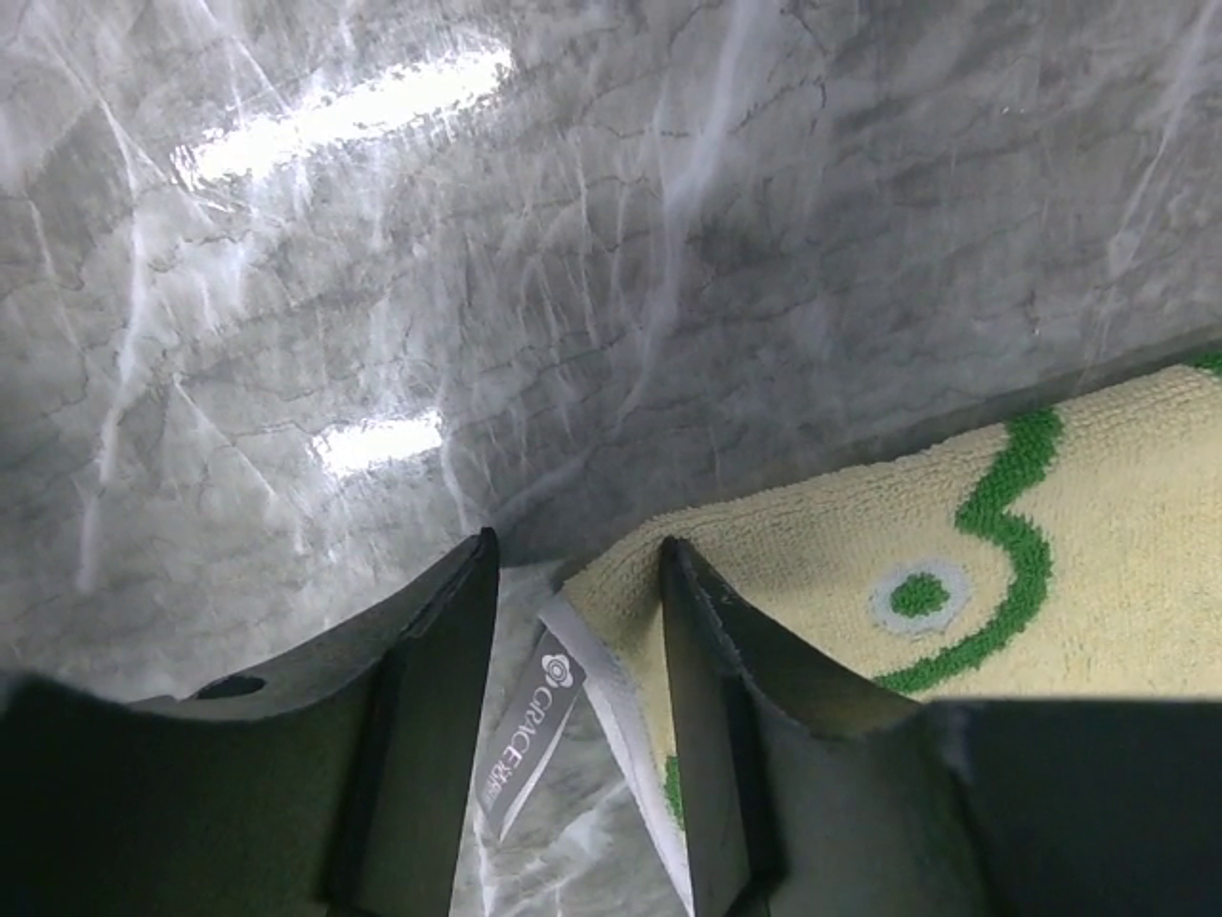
Prompt: Which is closer: the towel, the grey label?
Response: The towel sits closer.

Prompt: Not the length, the width: how wide is the grey label?
Response: It's about 1.4 cm across.

